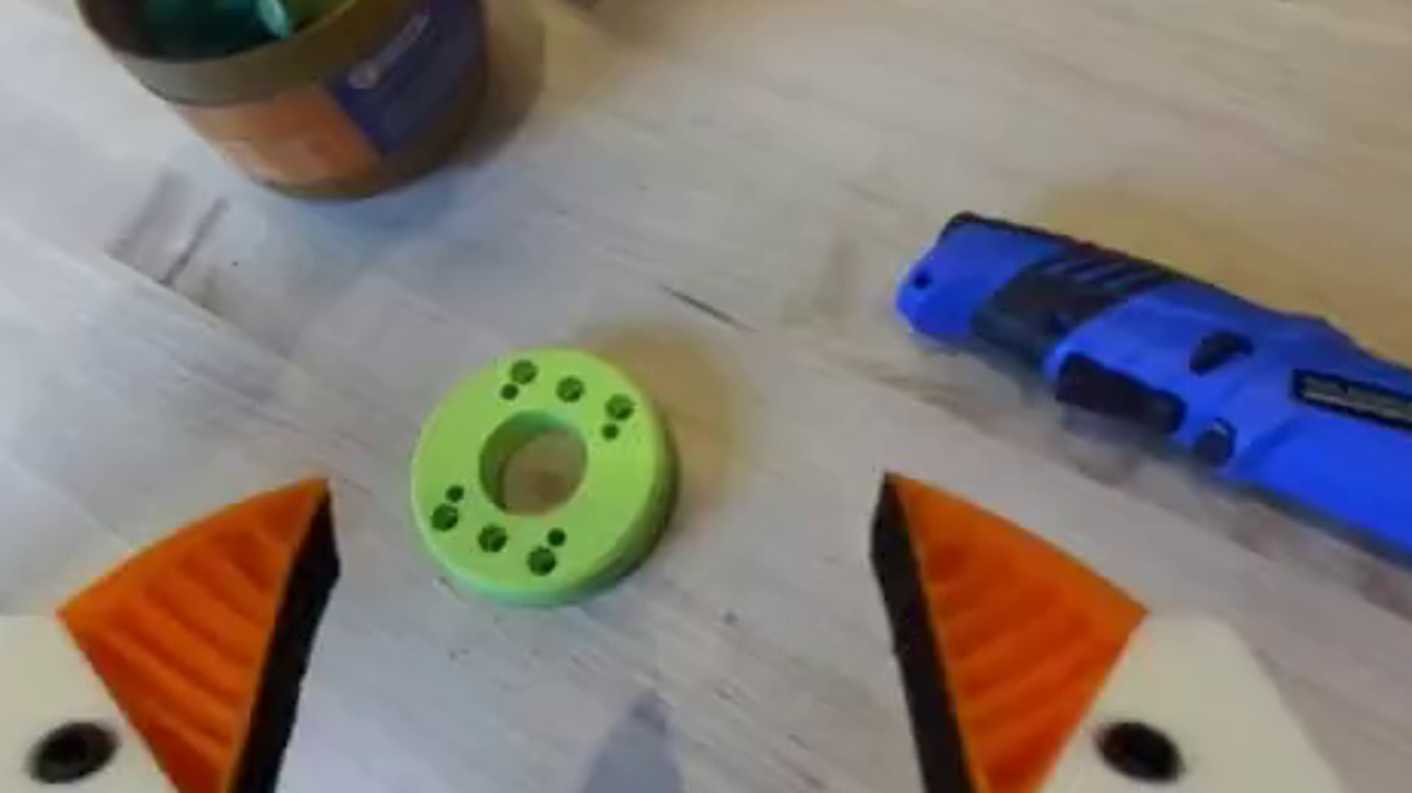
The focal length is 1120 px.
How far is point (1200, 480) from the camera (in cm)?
33.5
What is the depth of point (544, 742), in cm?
35.6
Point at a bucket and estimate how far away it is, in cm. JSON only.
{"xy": [300, 56], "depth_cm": 36.9}
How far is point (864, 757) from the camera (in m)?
0.330
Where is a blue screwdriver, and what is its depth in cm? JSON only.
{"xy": [1209, 388], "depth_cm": 30.3}
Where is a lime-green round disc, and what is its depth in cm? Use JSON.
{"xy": [544, 474], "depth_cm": 38.6}
